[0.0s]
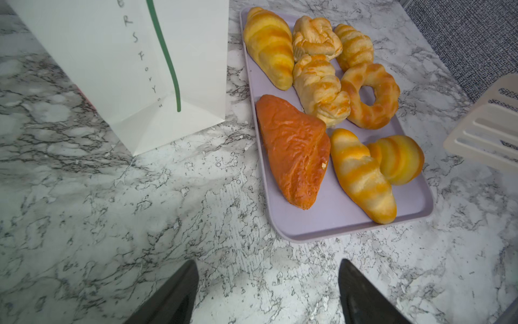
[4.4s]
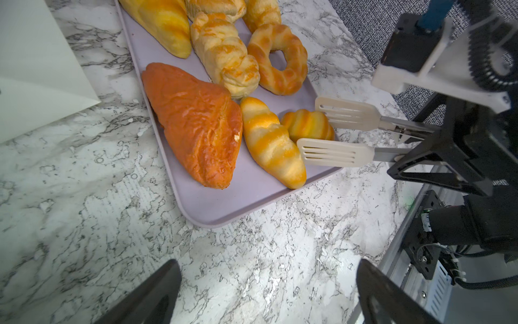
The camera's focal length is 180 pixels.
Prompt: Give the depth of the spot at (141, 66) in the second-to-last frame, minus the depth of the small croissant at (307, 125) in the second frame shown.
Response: -0.120m

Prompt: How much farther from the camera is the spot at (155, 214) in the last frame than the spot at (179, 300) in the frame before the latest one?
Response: 0.095m

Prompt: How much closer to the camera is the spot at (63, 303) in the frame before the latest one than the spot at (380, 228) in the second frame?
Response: 0.166m

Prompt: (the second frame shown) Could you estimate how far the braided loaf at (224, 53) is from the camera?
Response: About 0.221m

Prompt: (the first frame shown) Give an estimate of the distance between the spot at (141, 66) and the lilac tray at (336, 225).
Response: About 0.244m

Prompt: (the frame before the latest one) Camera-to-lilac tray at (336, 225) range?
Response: About 0.229m

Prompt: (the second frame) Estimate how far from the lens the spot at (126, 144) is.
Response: About 0.181m

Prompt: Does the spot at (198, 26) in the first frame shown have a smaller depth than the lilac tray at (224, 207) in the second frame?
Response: Yes

